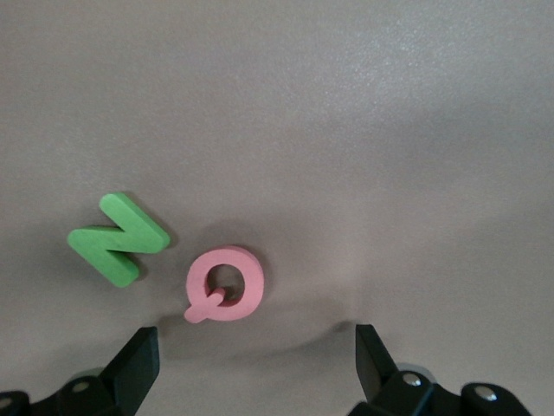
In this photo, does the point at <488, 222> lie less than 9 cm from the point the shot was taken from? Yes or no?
No.

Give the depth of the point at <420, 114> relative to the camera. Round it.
14 cm.

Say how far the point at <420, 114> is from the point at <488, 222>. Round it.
6 cm.

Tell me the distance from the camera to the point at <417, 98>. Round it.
14 cm.

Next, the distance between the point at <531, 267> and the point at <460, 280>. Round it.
3 cm.

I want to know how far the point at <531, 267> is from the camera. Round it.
15 cm.

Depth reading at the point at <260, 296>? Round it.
14 cm.

